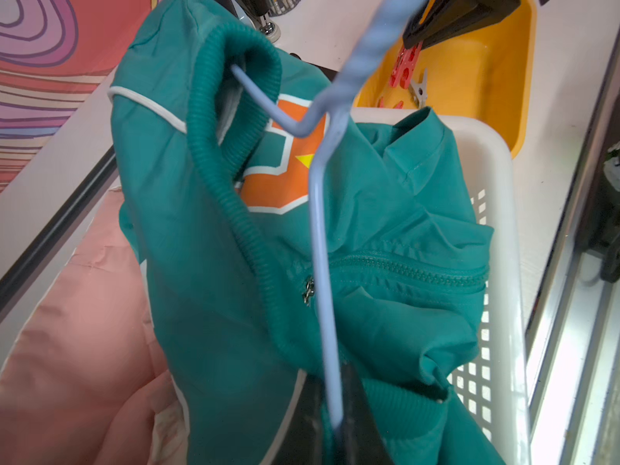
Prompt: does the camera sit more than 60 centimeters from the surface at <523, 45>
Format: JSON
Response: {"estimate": false}

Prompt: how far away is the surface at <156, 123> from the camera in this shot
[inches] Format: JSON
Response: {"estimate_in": 5.5}

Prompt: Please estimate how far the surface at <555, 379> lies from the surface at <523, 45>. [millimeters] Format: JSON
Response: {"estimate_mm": 311}

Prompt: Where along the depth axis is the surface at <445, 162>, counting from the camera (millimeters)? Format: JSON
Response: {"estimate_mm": 154}

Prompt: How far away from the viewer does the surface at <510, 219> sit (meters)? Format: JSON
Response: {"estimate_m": 0.162}

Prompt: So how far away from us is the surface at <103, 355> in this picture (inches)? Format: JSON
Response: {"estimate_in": 7.4}

